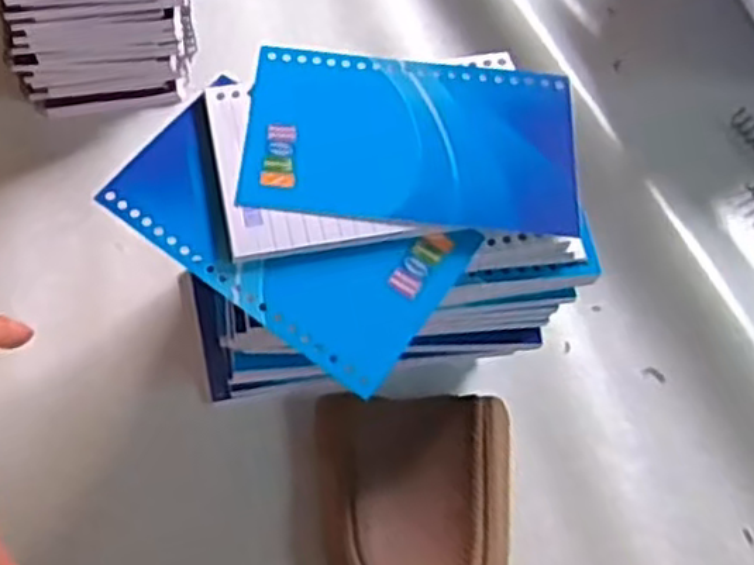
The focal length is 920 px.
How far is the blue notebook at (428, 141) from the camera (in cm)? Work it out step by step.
Edges: (246, 128), (575, 158)
Actual span ≈ 13.2 cm
Span in the image = √((575 − 246)² + (158 − 128)²) = 330 px
Depth = focal length × actual span ÷ span in the image = 920 × 13.2 ÷ 330 = 36.8 cm
